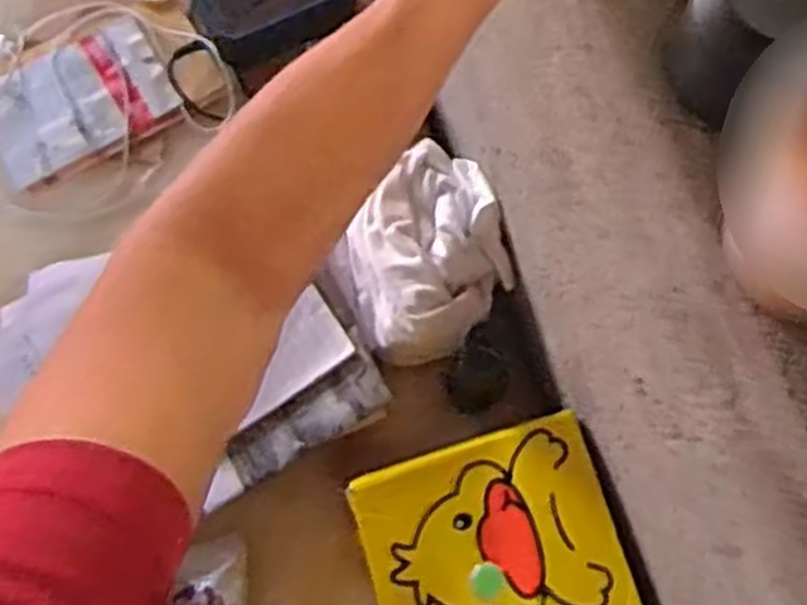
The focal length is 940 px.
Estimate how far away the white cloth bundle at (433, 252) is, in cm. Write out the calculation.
Opposite edges: (490, 184), (358, 332)
Physical size ≈ 17.4 cm
Size in pixels = √((490 - 358)² + (332 - 184)²) = 198 px
Distance = focal length × physical size / size in pixels = 940 × 17.4 / 198 = 82.6 cm
